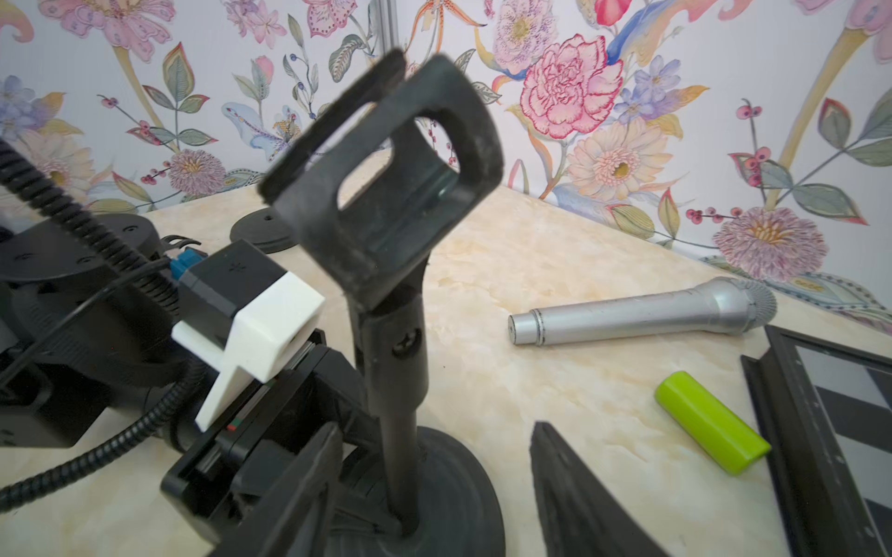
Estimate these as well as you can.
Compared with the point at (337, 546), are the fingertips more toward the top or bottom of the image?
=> top
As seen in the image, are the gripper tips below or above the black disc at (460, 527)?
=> above
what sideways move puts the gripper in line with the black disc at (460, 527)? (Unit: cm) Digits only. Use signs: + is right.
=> 1.2
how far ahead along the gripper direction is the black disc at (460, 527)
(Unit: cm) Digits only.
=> 2.5
